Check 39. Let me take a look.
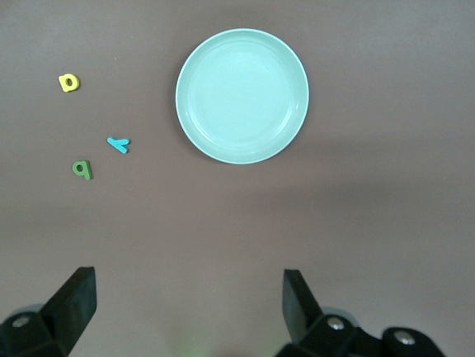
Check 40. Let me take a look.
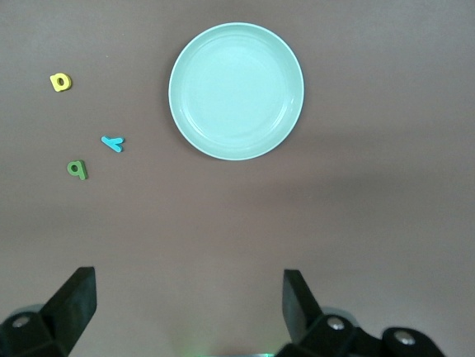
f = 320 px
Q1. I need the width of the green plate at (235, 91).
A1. I'd say 19.9cm.

